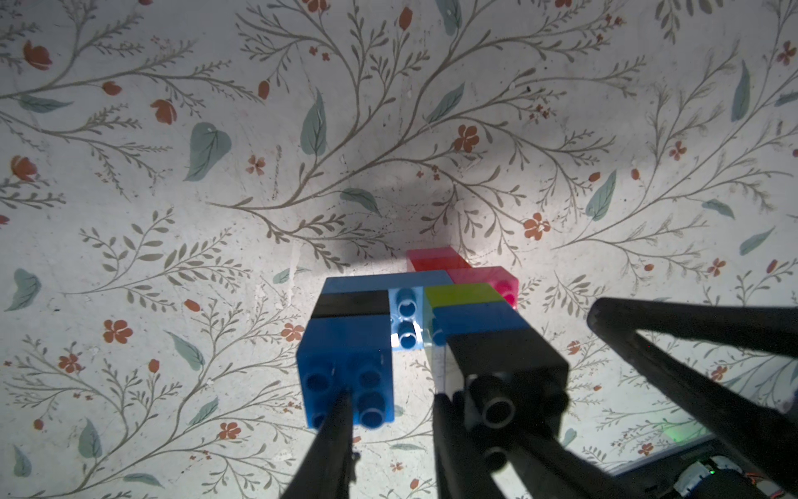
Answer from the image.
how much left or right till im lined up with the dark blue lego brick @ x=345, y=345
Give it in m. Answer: left 0.017 m
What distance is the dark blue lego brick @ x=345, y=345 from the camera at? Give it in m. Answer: 0.090 m
